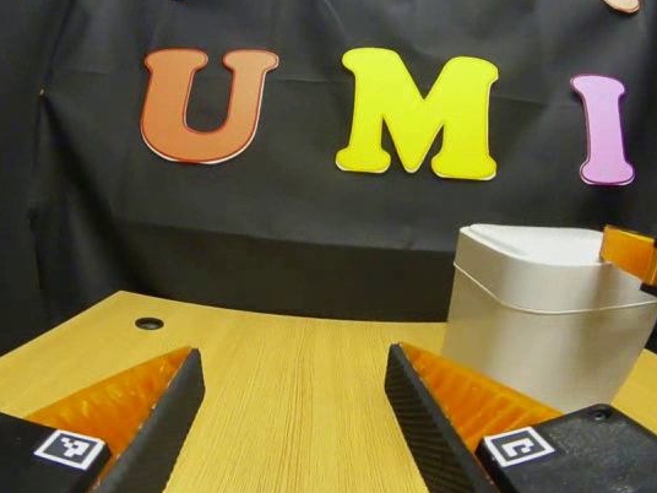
Of the two, the wooden desk near 281,451 and the surface at 609,27, which is closest to the camera? Format: JSON
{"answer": "wooden desk near 281,451"}
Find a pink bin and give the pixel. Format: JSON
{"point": null}
Determine the distance from the surface at 414,113 to the white desktop bin near 547,313. (in m) A rough figure will do. Format: JSON
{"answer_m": 0.59}
